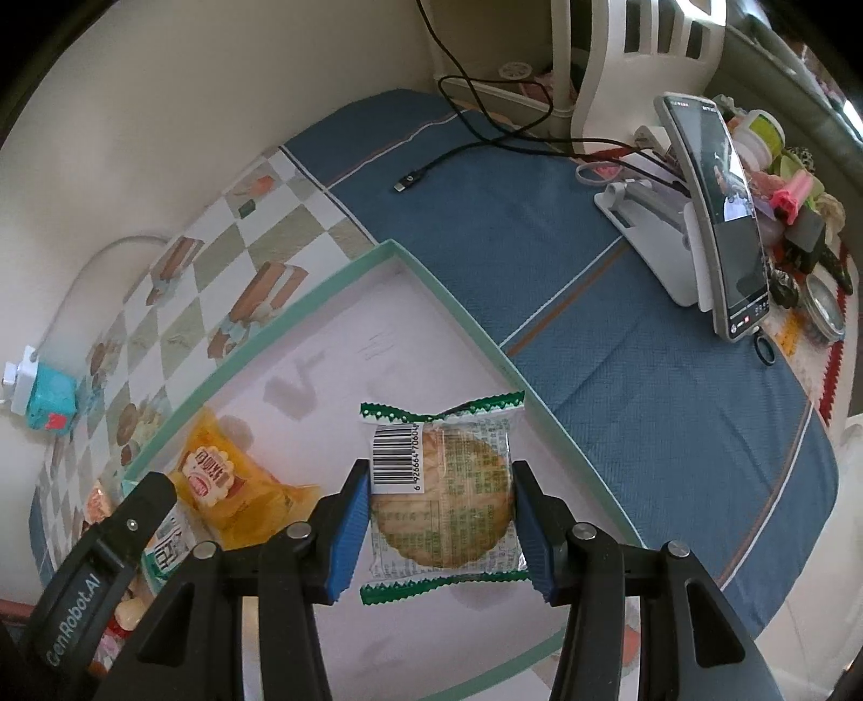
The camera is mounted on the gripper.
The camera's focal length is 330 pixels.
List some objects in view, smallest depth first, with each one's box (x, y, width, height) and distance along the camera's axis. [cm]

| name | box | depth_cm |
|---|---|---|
| orange snack package | [169, 407, 151, 143] | 13.3 |
| white phone stand | [594, 180, 119, 132] | 18.6 |
| white tray | [131, 242, 507, 459] | 19.7 |

